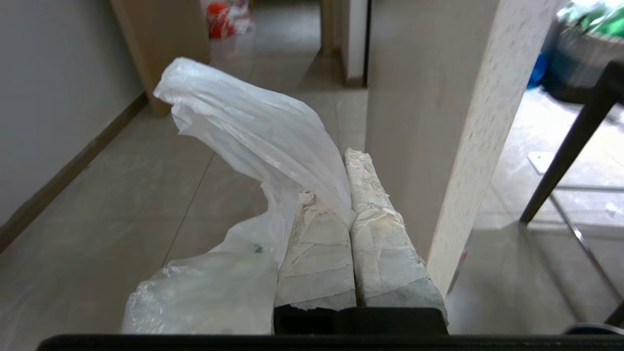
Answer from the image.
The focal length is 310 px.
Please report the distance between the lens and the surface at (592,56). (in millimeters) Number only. 1656
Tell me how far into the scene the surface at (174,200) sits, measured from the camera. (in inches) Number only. 50.1
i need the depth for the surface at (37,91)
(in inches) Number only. 49.3
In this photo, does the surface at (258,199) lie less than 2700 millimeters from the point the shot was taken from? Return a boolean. true
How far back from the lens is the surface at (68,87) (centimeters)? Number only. 140.7
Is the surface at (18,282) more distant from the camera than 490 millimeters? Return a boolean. true
